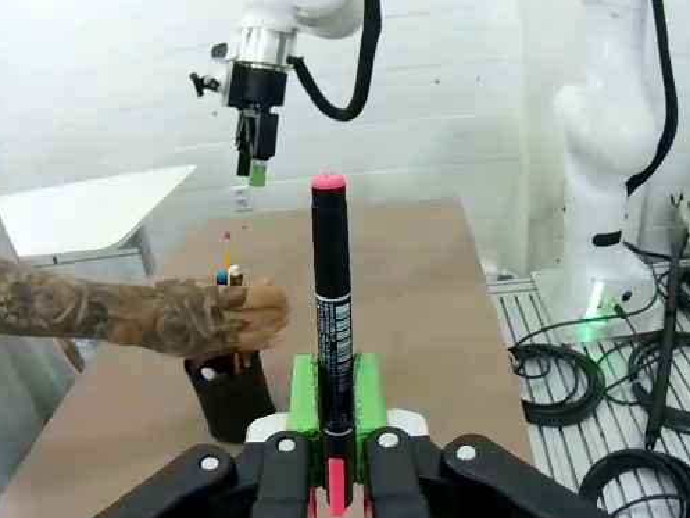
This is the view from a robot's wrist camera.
Okay, the point at column 503, row 114 versus the black pen at column 332, row 270: which one's closer to the camera? -> The black pen at column 332, row 270.
Okay, the point at column 11, row 53 versus the point at column 74, row 303: which one's closer to the camera? -> The point at column 74, row 303.
Okay, the point at column 53, row 454 versus the point at column 557, row 414: which one's closer to the camera? -> The point at column 53, row 454.
